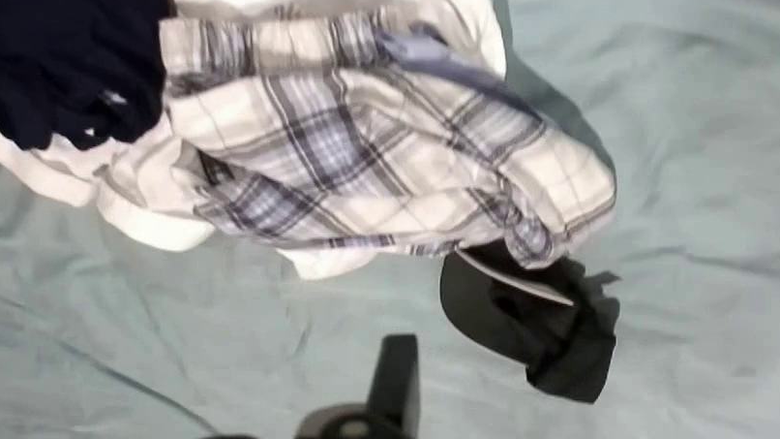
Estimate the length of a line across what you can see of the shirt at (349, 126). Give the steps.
Real size ≈ 32.2 cm
Edges: (168, 113), (581, 144)
Size in pixels = √((581 − 168)² + (144 − 113)²) = 414 px
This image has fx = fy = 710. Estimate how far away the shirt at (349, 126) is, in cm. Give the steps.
Distance from the camera = focal length × real size / size in pixels = 710 × 32.2 / 414 = 55.2 cm
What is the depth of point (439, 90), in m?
0.527
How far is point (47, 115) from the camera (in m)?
0.573
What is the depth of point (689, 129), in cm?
60.4
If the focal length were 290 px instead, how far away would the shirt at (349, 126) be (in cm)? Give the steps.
Distance from the camera = focal length × real size / size in pixels = 290 × 32.2 / 414 = 22.6 cm
